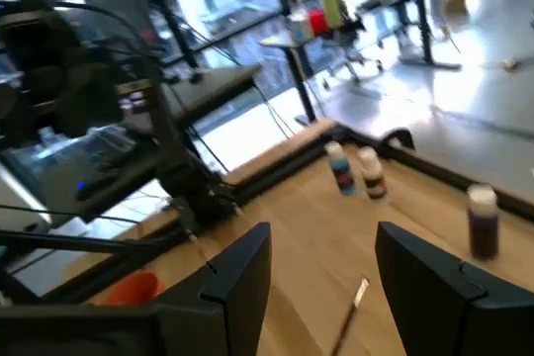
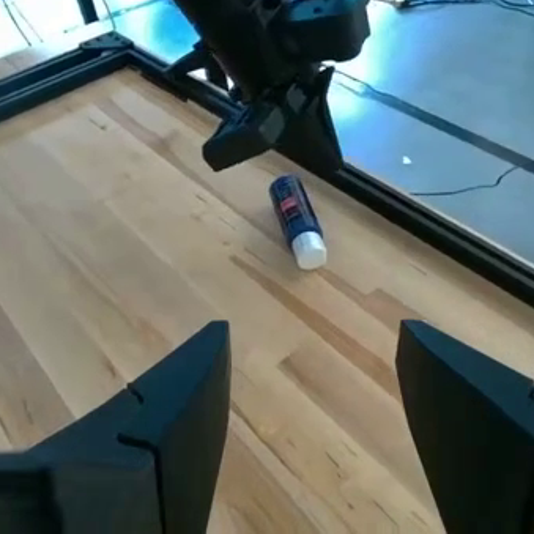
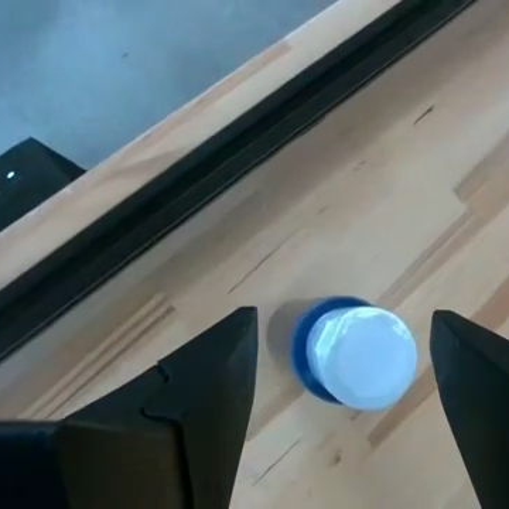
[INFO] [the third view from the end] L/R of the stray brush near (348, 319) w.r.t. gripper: right
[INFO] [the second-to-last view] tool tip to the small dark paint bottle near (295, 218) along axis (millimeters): 336
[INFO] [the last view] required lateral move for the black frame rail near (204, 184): left
